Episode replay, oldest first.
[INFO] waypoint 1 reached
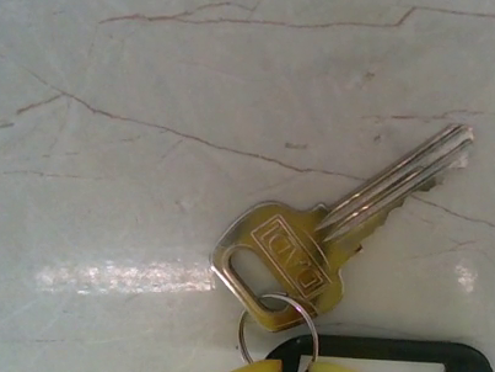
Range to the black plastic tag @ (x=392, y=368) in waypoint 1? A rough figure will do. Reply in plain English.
About 98 mm from the camera.
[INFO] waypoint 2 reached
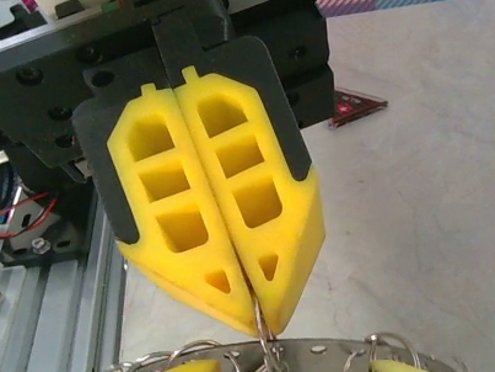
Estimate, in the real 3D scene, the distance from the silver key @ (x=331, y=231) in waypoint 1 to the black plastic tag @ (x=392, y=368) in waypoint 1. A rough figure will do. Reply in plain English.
It's about 34 mm.
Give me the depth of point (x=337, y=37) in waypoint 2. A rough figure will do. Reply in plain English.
I'd say 608 mm.
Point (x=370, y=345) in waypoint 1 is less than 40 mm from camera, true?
no
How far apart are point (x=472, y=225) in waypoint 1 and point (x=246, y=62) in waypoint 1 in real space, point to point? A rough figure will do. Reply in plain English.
Best guess: 50 mm.
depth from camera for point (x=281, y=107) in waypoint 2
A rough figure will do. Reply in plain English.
The camera is 119 mm from point (x=281, y=107) in waypoint 2.
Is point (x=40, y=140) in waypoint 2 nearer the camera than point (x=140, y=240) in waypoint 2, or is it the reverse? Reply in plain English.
Point (x=140, y=240) in waypoint 2.
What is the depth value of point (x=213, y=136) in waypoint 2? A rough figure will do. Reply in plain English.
124 mm, roughly.
